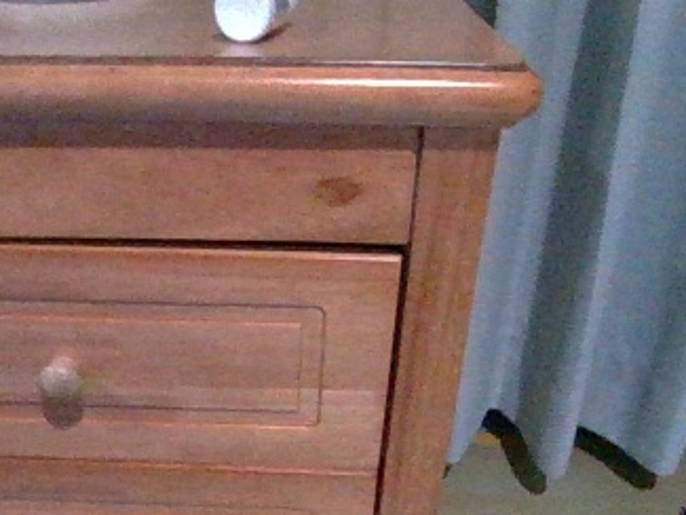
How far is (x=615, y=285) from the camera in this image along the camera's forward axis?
0.86 metres

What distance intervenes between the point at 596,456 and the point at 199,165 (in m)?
0.72

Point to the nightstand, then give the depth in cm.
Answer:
(408, 319), 47.0 cm

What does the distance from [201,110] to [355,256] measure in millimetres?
113

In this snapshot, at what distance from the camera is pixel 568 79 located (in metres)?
0.78

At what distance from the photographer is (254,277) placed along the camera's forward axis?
1.498 ft

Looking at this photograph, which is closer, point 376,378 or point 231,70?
point 231,70

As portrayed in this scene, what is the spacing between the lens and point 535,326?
905 millimetres

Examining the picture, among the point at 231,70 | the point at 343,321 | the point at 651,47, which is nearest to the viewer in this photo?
the point at 231,70

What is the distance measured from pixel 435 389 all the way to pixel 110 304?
19.3cm

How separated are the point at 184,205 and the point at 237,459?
0.561ft

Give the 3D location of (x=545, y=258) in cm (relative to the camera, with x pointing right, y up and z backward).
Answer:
(20.0, -0.3, -86.7)

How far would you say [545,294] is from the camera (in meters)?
0.88

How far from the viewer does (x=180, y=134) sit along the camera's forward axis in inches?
16.57

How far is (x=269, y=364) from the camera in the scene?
48.1 cm

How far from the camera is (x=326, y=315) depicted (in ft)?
1.54

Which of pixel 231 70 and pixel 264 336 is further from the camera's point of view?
pixel 264 336

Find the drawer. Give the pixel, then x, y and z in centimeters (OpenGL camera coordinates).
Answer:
(64, 359), at (-16.3, -5.9, -47.5)

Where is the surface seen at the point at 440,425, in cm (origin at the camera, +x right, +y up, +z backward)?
(5.8, -10.1, -50.7)
